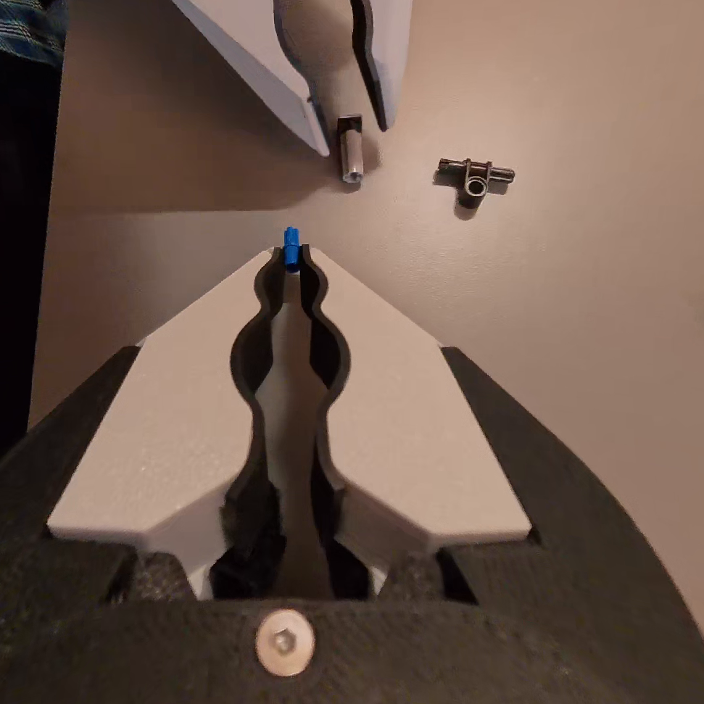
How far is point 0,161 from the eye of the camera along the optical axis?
0.16m

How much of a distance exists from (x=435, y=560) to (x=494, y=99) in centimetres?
16.1

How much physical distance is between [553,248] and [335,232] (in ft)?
0.23

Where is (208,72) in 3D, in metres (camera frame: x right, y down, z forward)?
(-0.055, -0.106, 0.171)

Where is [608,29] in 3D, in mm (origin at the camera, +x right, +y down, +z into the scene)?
(90, -117, 179)

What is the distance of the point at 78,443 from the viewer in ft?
0.23

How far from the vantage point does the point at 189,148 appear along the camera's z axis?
0.542ft

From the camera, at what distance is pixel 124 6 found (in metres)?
0.17

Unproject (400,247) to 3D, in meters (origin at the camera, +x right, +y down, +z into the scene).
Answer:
(0.014, -0.036, 0.162)

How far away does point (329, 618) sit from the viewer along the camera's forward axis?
5.5cm

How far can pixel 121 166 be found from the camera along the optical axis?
163 mm

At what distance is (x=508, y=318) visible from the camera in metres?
0.16

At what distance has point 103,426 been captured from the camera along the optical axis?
0.246ft

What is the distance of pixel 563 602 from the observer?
6.4 cm
